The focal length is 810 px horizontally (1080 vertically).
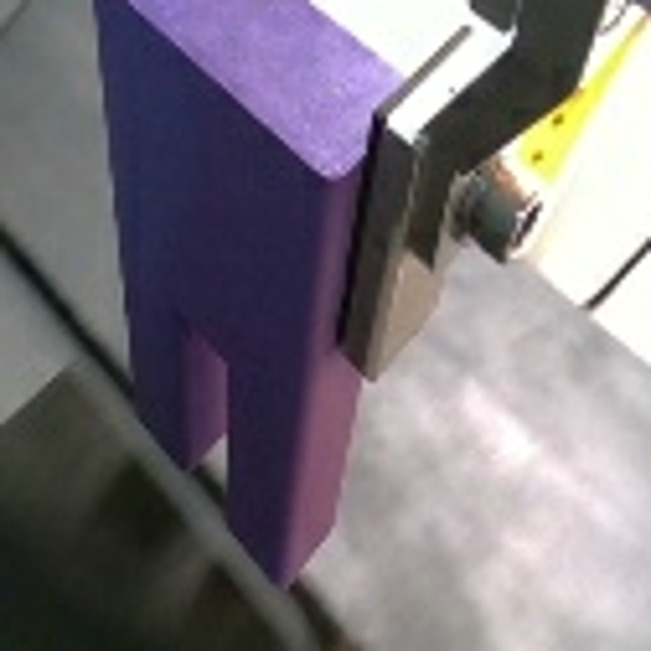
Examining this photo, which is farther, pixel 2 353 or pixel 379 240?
pixel 2 353

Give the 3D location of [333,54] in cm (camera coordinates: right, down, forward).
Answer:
(0.1, -3.0, 12.2)

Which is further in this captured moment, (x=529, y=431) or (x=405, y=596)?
(x=529, y=431)

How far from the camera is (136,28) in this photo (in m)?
0.125

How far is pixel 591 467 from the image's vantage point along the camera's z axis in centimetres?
37.3

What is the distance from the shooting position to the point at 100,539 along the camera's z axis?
197 millimetres

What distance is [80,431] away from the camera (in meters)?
0.212

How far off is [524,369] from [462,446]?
51 millimetres

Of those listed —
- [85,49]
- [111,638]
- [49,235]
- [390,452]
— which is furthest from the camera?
[85,49]

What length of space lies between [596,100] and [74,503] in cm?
40.7

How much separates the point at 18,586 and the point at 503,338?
335 mm

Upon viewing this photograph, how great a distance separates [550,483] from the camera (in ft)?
1.197

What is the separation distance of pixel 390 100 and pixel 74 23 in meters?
0.456

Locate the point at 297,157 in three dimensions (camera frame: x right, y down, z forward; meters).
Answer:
(-0.004, -0.017, 0.113)

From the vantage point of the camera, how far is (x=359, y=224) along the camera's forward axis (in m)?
0.119

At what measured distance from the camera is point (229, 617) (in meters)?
0.190

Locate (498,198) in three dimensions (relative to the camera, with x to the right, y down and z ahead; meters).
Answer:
(0.022, -0.012, 0.109)

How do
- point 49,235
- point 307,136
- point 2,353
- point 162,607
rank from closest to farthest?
point 307,136
point 162,607
point 2,353
point 49,235

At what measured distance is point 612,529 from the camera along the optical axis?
0.357 meters

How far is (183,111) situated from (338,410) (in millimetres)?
53

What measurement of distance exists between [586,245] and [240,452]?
41.8 cm

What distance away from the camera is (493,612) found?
1.072 ft

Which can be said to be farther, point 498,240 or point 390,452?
point 390,452
